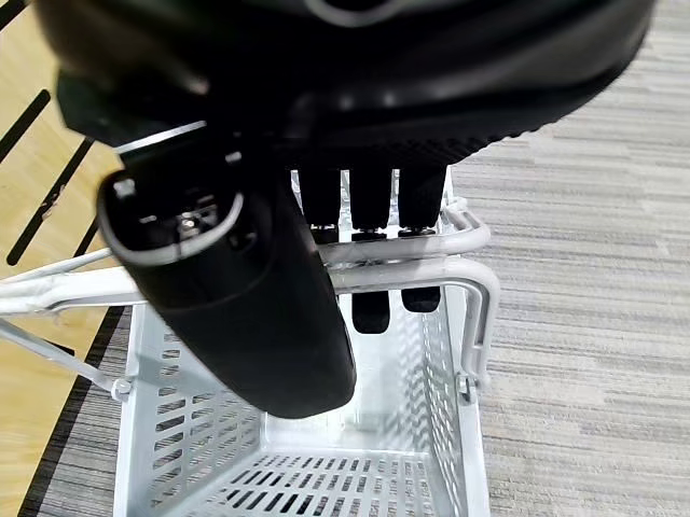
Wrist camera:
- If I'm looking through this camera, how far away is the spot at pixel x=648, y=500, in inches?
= 18.4
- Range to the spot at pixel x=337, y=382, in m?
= 0.098
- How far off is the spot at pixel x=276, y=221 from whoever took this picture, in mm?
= 61
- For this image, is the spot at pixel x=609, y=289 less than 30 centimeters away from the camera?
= no
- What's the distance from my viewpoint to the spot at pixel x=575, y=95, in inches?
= 2.1
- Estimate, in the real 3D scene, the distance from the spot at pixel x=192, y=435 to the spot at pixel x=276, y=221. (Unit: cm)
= 30.6
